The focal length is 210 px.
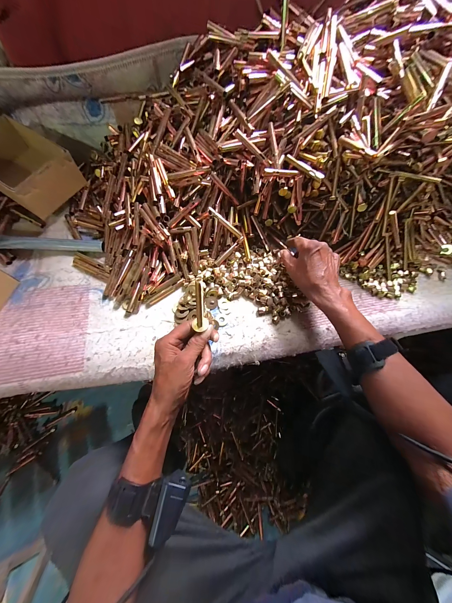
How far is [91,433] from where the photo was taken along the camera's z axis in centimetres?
74.8

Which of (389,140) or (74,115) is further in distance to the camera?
(74,115)

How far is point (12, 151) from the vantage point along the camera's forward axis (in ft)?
1.520

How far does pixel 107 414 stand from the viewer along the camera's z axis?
2.526ft

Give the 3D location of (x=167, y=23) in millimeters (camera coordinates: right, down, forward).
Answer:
(-121, -568, 432)

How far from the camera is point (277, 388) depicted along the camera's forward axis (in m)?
0.805

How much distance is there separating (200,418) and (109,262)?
557mm

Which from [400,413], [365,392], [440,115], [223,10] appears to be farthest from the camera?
[223,10]

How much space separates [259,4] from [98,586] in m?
0.916

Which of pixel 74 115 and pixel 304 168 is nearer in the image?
pixel 304 168

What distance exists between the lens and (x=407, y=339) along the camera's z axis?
3.380 feet

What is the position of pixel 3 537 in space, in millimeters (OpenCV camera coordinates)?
(-649, 688, 617)

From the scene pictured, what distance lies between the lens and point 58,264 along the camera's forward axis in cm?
43.2

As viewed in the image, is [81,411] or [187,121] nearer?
[187,121]

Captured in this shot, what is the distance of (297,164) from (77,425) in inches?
40.20

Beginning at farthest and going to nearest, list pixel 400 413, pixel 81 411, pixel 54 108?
pixel 81 411 → pixel 54 108 → pixel 400 413

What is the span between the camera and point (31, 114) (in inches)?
19.80

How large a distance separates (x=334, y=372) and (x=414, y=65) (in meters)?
0.529

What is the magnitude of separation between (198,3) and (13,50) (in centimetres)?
37.3

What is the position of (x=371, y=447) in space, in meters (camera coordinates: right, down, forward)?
(0.201, 0.201, 0.292)

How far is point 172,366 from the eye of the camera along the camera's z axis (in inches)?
10.91

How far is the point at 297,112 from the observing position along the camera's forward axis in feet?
1.295

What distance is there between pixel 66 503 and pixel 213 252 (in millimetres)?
457
